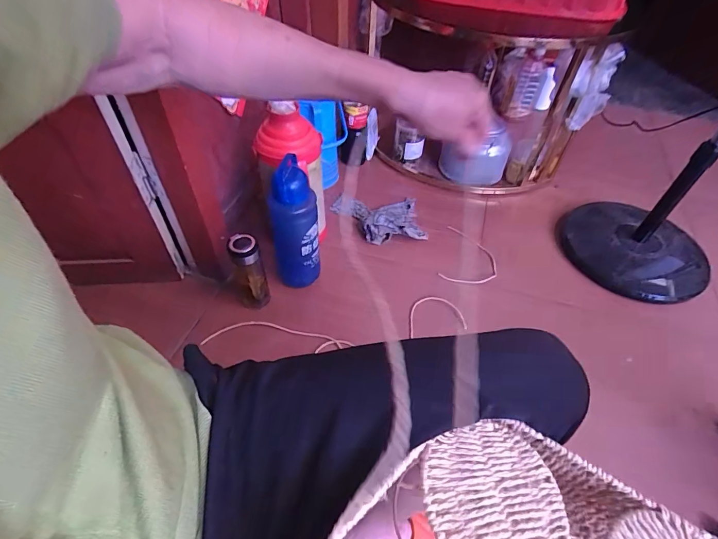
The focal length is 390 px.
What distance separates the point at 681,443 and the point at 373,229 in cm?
77.7

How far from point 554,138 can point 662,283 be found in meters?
0.501

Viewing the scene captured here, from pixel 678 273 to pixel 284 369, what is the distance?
1.170 meters

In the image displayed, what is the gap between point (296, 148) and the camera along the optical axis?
0.835 metres

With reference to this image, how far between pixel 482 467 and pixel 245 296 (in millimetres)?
708

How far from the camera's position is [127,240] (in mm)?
815

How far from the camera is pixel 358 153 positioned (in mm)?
1236

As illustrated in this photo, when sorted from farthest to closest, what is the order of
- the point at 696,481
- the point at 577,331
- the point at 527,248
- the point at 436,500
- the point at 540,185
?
the point at 540,185 > the point at 527,248 > the point at 577,331 > the point at 696,481 > the point at 436,500

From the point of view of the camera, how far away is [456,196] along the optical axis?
1201 millimetres

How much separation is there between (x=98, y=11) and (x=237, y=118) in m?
0.742

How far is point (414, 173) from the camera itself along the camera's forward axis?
1.227 meters

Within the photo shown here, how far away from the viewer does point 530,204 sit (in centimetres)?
118.6

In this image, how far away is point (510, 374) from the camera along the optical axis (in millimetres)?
354

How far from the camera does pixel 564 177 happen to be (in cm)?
116.8

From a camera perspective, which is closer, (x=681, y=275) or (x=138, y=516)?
(x=138, y=516)

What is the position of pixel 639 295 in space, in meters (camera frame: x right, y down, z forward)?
(0.697, 0.065, 0.963)

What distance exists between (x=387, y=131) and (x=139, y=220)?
2.515 ft

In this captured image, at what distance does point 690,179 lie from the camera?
831mm

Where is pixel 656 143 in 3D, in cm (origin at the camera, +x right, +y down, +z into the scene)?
(83.0, -35.1, 108.0)

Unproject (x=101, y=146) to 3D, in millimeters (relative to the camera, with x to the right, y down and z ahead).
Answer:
(-434, -208, 655)

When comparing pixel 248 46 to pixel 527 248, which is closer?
pixel 248 46

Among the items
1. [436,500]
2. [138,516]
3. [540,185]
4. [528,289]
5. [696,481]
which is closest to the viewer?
[138,516]
